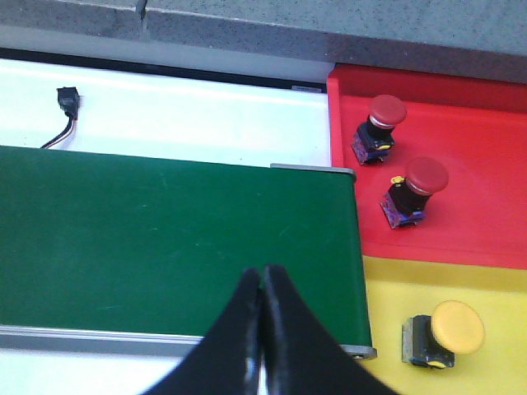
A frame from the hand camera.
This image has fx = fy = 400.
If a cover slid in from the right edge of the image, would the small black plug located at column 68, row 99 be hidden before or after the yellow button located at column 458, row 329? -> After.
From the camera's view, to catch the yellow button located at column 458, row 329 before it topples sideways into the small black plug located at column 68, row 99, put the support on its right or left side? -> Left.
